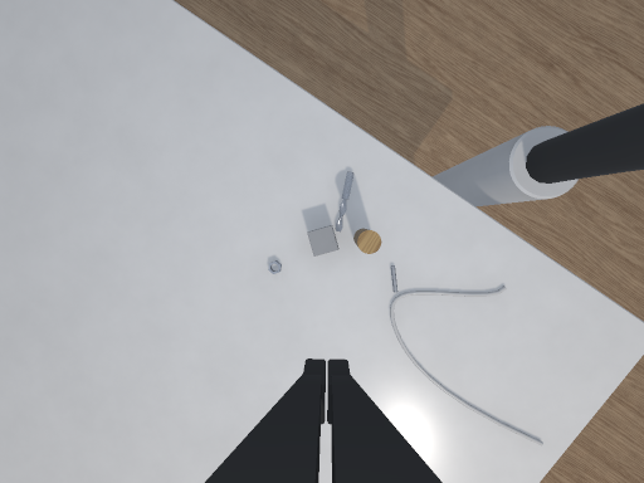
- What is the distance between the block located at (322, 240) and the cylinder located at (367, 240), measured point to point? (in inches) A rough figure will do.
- The distance is about 3 in.
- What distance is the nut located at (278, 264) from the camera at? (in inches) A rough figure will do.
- Around 17 in.
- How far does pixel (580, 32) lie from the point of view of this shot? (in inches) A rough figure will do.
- Around 45 in.
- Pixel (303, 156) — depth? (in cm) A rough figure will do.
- Around 43 cm.
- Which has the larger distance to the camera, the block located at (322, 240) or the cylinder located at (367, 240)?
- The block.
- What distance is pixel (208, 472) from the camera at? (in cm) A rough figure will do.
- 46 cm from the camera.
